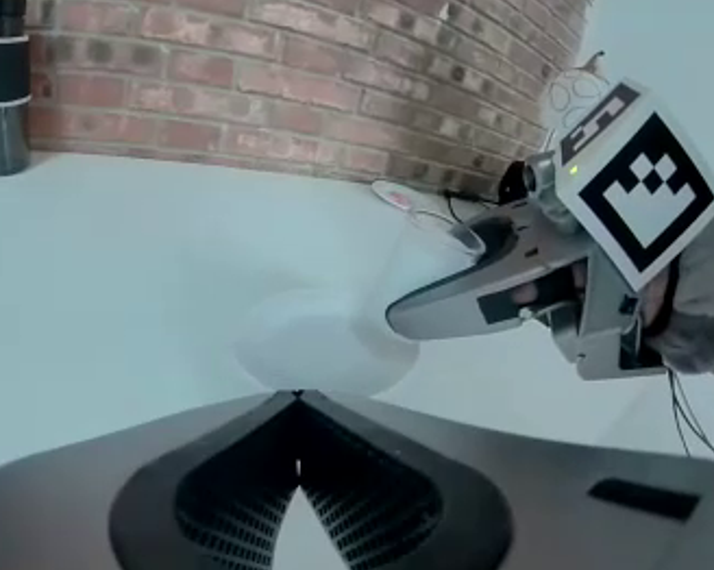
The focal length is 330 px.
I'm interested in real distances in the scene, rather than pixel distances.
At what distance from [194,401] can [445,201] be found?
2.372ft

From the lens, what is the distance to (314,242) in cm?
42.6

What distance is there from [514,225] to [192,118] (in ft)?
1.68

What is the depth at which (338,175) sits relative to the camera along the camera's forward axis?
26.16 inches

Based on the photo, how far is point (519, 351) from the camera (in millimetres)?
388

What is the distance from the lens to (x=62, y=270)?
8.75 inches

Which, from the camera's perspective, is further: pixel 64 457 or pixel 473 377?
pixel 473 377

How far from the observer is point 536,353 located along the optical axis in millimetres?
398

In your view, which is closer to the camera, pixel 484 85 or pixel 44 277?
pixel 44 277

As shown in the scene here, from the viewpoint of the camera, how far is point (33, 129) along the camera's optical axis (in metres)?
0.33

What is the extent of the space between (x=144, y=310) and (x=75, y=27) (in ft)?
1.50

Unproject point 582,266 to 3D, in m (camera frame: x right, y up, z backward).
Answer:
(0.113, 0.006, -0.153)

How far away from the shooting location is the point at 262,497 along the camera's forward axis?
0.276 ft

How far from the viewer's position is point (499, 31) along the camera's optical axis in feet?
1.99

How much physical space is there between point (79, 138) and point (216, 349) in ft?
1.52

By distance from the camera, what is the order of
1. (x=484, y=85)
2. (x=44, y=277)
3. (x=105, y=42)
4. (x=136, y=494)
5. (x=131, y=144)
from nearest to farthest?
1. (x=136, y=494)
2. (x=44, y=277)
3. (x=105, y=42)
4. (x=131, y=144)
5. (x=484, y=85)

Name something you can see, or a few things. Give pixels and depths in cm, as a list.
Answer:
- dish [331, 336]: 29.8 cm

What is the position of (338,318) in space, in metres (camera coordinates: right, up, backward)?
(-0.017, -0.033, -0.320)
